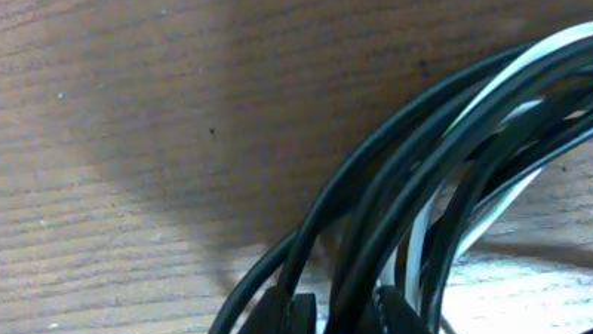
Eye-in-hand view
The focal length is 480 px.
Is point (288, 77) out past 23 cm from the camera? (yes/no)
no
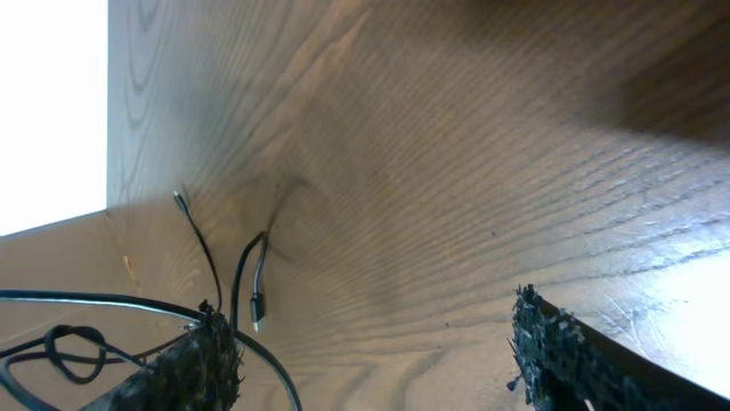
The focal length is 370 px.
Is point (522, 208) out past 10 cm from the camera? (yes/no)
yes
